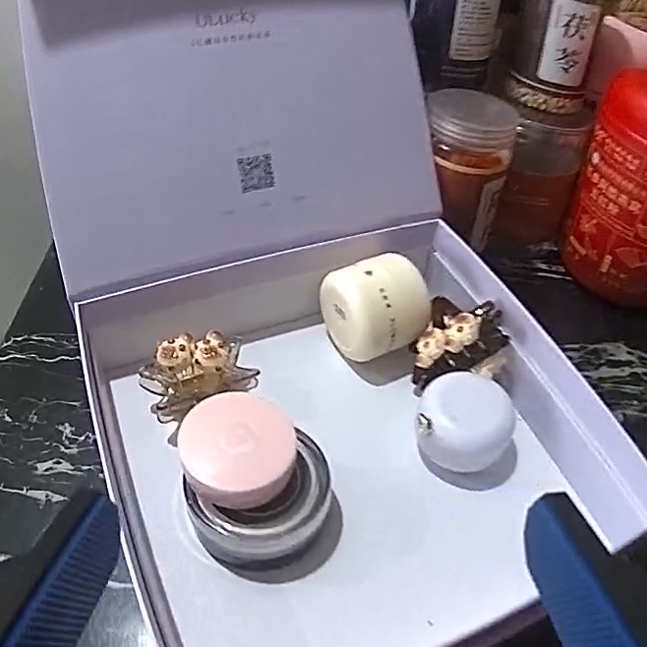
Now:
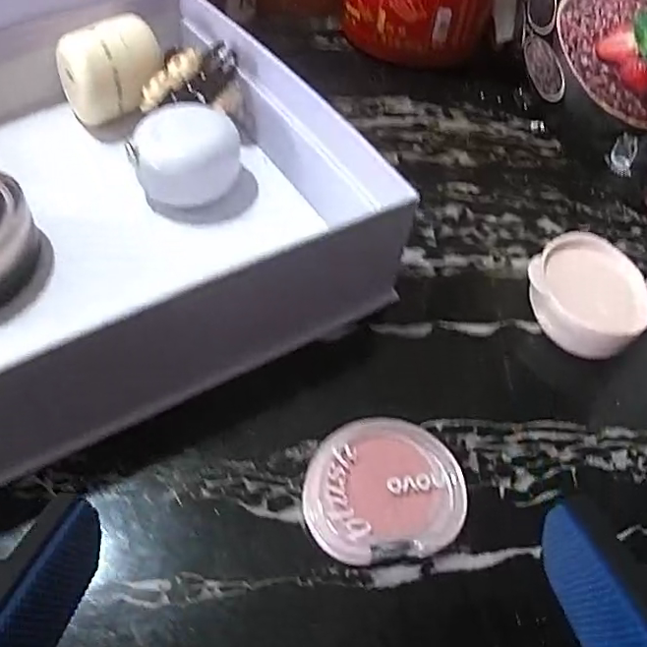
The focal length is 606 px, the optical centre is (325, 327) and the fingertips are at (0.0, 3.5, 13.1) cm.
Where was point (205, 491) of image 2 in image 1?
out of view
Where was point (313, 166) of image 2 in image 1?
[577, 450]
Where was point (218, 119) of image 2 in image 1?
[496, 393]
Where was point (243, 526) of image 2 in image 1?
out of view
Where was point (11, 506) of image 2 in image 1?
out of view
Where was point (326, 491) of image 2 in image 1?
out of view
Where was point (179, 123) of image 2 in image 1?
[468, 400]
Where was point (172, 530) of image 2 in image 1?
out of view
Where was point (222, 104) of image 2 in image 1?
[488, 367]
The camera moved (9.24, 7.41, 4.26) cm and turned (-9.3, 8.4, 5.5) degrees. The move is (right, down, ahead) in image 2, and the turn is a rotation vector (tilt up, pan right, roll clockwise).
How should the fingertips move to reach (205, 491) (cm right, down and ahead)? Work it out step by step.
In image 1: out of view, so can't triangulate
Depth ~ 20.2 cm
Right of the camera ~ -4.2 cm
Down from the camera ~ 5.7 cm
Offset = (right, down, depth) - fingertips = (-4.2, 5.7, 20.2) - (0.0, 3.5, 13.1) = (-4.2, 2.2, 7.1) cm
Would closing now pinch that exact spot? no
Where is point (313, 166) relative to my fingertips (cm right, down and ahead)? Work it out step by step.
In image 1: (577, 450)
Lens distortion: too large to triangulate
Depth ~ 26.6 cm
Right of the camera ~ -0.6 cm
Down from the camera ~ -7.3 cm
Offset = (right, down, depth) - fingertips = (-0.6, -7.3, 26.6) - (0.0, 3.5, 13.1) = (-0.6, -10.8, 13.5) cm
Would closing now pinch that exact spot? no
